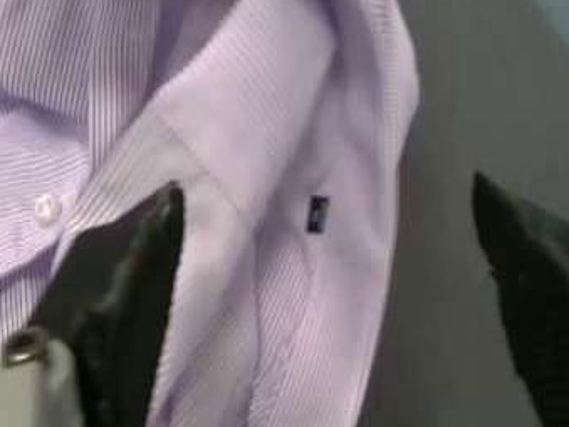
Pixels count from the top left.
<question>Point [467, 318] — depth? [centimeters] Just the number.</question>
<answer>25.6</answer>
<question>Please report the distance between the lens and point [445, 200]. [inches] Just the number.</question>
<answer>10.7</answer>
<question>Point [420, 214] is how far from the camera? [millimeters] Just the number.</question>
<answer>268</answer>
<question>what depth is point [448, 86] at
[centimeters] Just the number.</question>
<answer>29.6</answer>
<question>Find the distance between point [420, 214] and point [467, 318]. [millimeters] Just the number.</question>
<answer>43</answer>
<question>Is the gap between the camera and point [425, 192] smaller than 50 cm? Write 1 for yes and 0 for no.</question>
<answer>1</answer>
